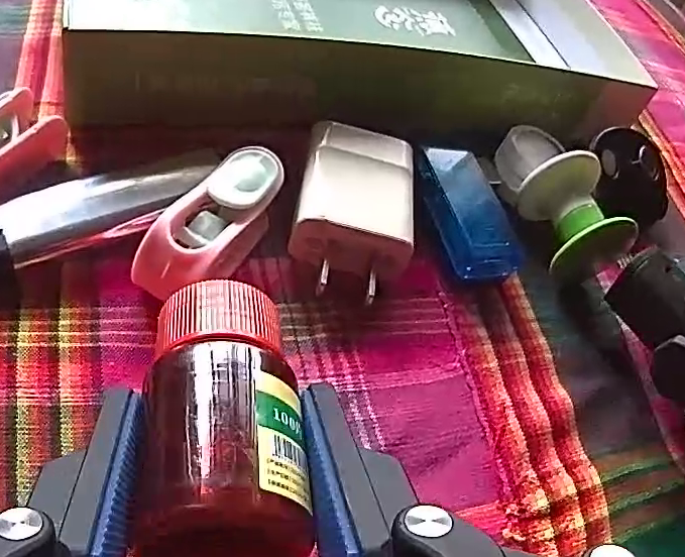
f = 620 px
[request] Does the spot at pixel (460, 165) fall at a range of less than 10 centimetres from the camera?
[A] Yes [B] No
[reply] [B] No
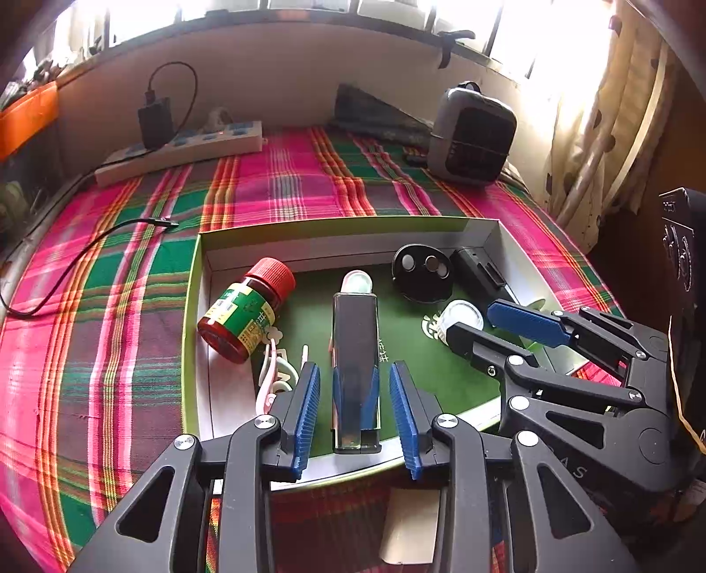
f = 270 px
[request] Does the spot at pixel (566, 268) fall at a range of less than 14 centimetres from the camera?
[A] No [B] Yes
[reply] [A] No
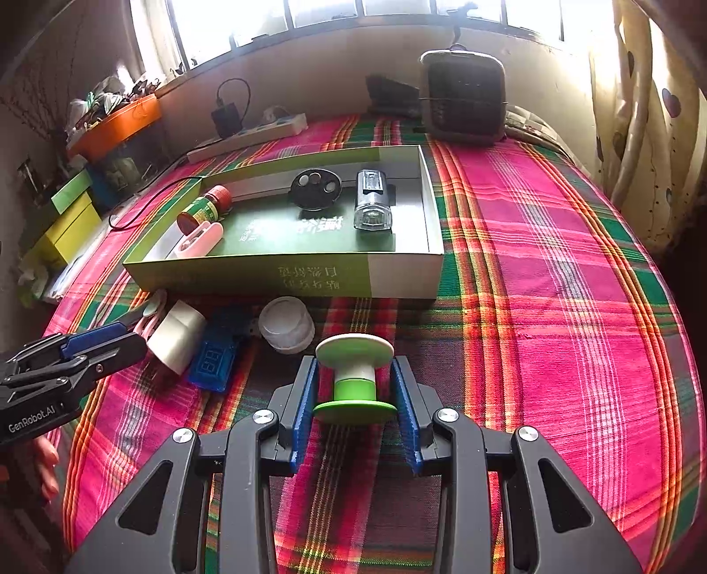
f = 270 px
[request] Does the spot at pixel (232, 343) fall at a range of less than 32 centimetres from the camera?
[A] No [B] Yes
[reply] [B] Yes
